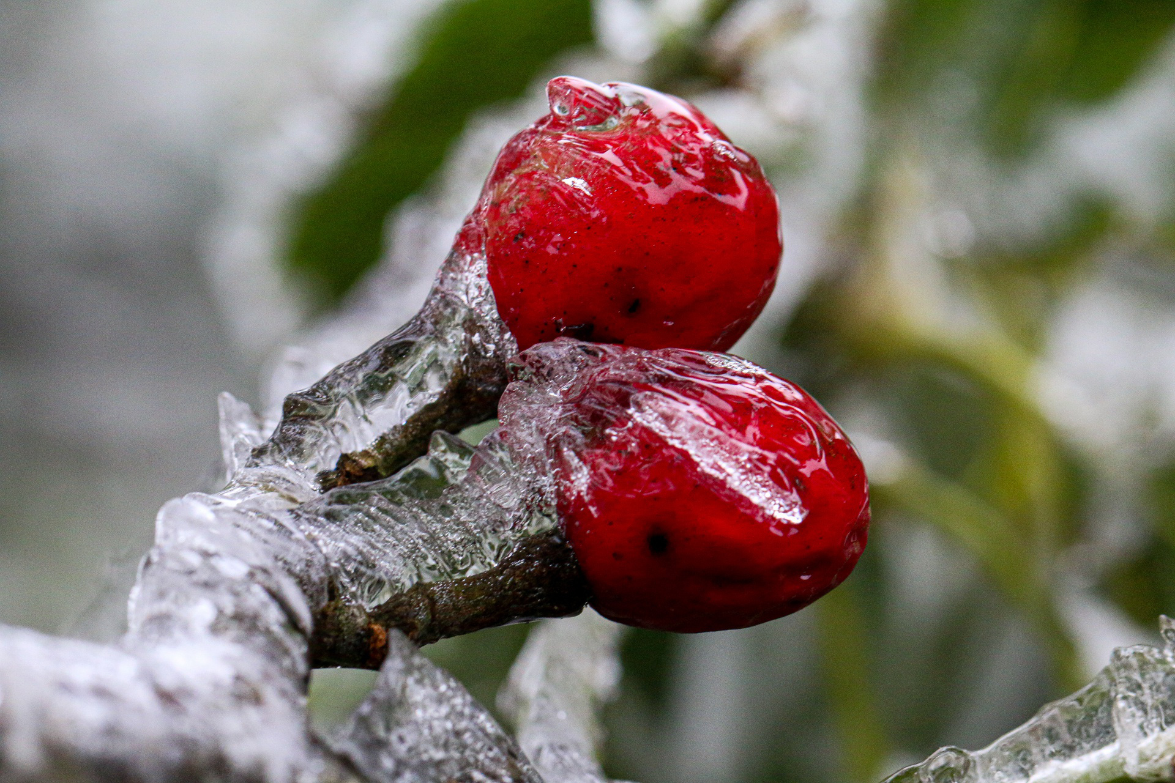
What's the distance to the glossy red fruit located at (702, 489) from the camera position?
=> I'd estimate 2.6 inches.
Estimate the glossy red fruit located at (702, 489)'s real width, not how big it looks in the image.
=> I'd estimate 0.4 inches.
